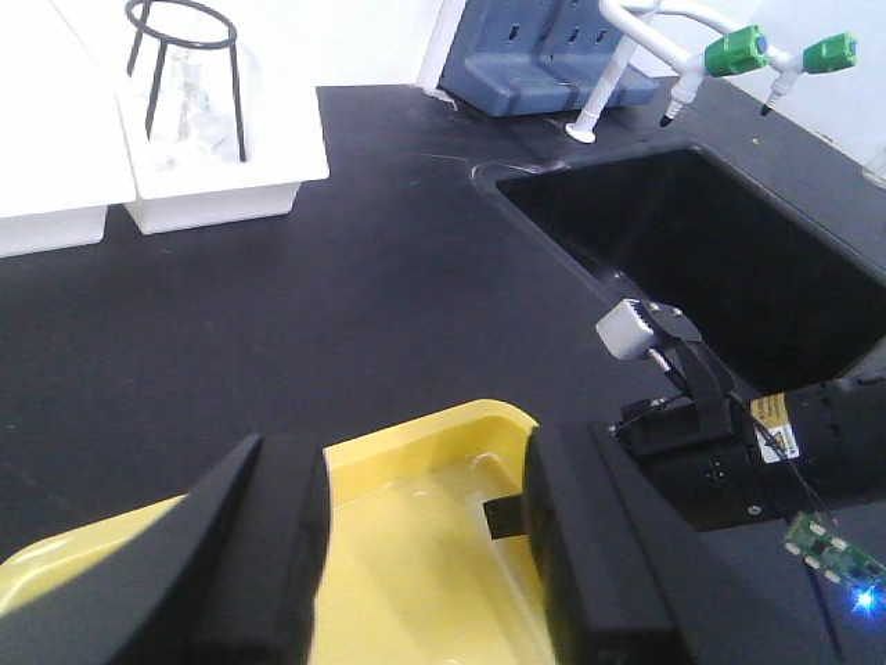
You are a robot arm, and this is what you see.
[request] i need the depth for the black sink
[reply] 105.2cm.
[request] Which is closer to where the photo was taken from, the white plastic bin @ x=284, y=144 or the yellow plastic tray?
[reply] The yellow plastic tray.
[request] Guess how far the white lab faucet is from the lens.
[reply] 65.9cm.
